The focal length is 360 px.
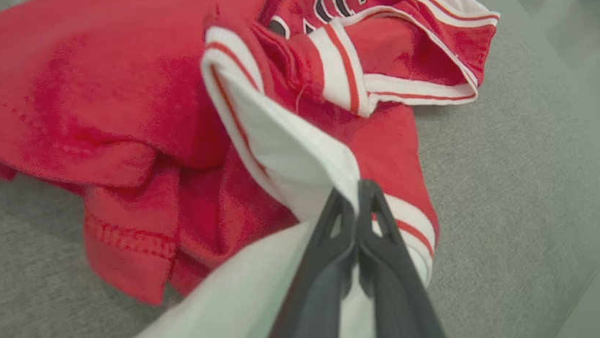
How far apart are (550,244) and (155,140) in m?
0.279

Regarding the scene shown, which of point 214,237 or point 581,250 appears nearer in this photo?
point 214,237

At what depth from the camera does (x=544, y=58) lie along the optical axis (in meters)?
0.400

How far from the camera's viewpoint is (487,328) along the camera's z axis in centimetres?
19.3

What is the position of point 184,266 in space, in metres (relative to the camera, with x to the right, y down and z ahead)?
(-0.043, 0.037, 0.140)

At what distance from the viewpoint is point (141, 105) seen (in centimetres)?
12.8

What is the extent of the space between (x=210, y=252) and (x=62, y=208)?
5.2cm

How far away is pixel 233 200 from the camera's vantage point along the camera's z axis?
14.2cm

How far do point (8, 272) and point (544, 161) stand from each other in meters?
0.360

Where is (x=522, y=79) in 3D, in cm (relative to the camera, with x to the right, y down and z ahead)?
(23.3, -9.4, 34.6)

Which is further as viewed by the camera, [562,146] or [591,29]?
[591,29]

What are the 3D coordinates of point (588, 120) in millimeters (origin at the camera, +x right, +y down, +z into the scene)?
(339, -58, 376)

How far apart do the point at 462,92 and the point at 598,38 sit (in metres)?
2.204

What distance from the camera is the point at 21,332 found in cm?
11.3

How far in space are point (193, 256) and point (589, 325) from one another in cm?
95.5

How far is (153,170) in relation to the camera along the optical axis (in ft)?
0.456

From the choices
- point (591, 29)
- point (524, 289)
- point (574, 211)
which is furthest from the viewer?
point (591, 29)

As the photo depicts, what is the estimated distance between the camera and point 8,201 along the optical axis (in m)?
0.126

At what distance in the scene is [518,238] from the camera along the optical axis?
0.777 ft

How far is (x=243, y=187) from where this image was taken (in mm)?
142

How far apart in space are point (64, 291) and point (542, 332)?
0.862ft

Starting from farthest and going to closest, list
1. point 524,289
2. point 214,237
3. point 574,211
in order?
point 574,211 > point 524,289 > point 214,237
